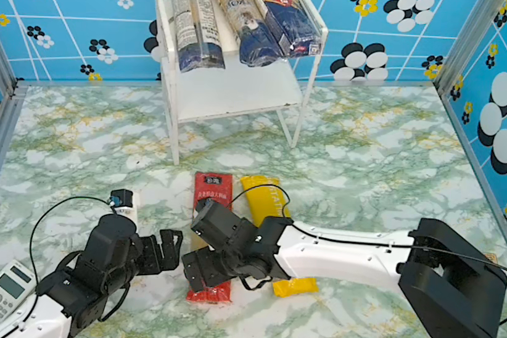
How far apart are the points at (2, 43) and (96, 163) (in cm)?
40.9
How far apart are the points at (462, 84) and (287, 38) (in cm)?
67.5
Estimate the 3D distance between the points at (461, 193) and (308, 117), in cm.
37.8
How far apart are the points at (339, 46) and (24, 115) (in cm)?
83.5
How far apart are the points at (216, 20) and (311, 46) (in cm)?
18.8
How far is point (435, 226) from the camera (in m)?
0.499
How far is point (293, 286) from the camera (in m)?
0.849
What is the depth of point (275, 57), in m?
0.772
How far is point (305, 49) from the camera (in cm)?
79.0
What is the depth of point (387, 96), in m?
1.199
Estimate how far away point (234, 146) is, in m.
1.101
